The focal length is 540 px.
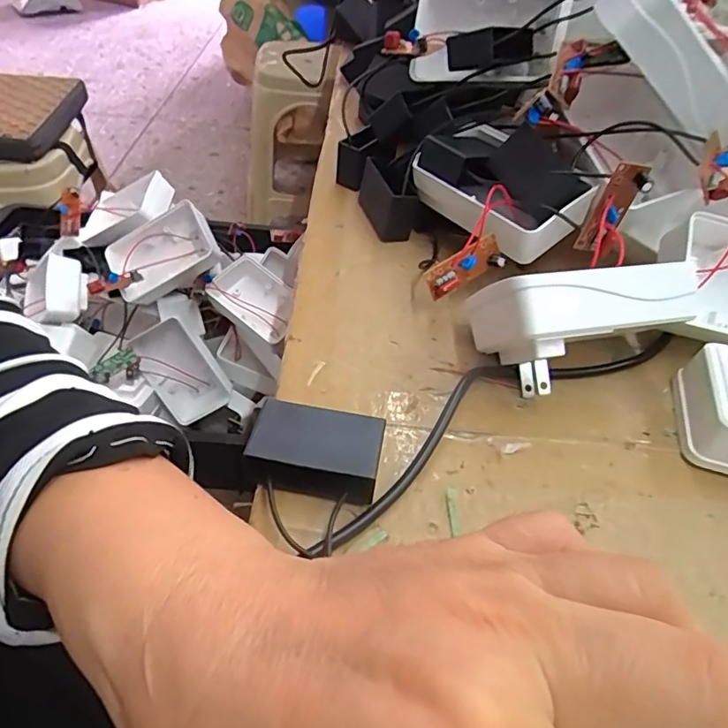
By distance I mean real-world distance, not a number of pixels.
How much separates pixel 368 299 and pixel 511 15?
0.682 feet

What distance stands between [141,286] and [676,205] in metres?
0.398

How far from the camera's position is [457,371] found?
0.252 m

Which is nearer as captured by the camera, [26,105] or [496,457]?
[496,457]

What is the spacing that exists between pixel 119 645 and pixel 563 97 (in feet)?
0.974

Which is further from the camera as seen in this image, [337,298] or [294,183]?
[294,183]

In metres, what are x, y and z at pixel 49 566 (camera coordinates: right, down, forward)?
(-0.083, 0.054, 0.143)

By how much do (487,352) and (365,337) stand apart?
58 mm

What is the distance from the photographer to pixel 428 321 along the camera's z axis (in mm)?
276

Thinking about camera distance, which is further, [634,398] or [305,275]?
[305,275]

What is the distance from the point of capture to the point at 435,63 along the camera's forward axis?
335mm

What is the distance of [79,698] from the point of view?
29.8cm

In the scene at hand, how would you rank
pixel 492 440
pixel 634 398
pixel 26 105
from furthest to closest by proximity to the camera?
pixel 26 105, pixel 634 398, pixel 492 440

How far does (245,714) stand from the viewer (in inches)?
3.91

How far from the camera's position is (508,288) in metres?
0.216

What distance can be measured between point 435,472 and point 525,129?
0.628ft

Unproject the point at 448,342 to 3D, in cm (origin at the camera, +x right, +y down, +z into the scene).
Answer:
(4.1, -1.1, 26.5)

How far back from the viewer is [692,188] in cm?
27.0

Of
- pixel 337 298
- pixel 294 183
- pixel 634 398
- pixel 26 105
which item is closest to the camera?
pixel 634 398

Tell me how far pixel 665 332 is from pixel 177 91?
8.946 ft

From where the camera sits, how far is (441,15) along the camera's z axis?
0.345 meters

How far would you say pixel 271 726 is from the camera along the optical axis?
9.6cm

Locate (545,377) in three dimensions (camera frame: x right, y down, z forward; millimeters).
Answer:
(79, 6, 235)
